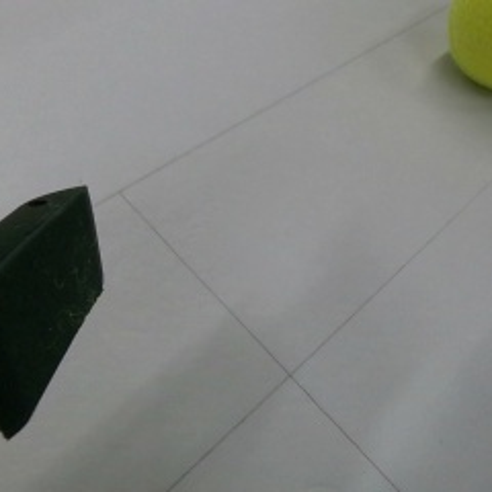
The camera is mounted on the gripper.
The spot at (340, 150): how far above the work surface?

0.0 cm

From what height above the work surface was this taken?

13.2 cm

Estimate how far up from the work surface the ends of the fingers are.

4.6 cm

